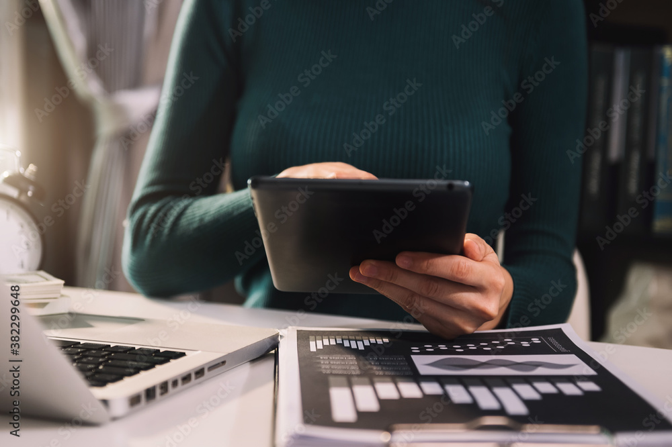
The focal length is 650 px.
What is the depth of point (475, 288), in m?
0.71
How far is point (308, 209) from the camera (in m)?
0.61
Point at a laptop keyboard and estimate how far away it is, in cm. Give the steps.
Pixel: (112, 360)
Edges: (52, 341), (185, 355)
Apparent size = sqrt((185 - 52)**2 + (355 - 341)**2) = 134 px
Actual size ~ 11.9 cm
Distance = focal length * actual size / apparent size = 650 * 11.9 / 134 = 57.7 cm
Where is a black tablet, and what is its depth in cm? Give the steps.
Pixel: (352, 225)
Edges: (261, 235), (469, 209)
Apparent size = sqrt((469 - 261)**2 + (235 - 209)**2) = 210 px
Actual size ~ 20.0 cm
Distance = focal length * actual size / apparent size = 650 * 20.0 / 210 = 61.9 cm
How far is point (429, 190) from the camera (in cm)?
56.3
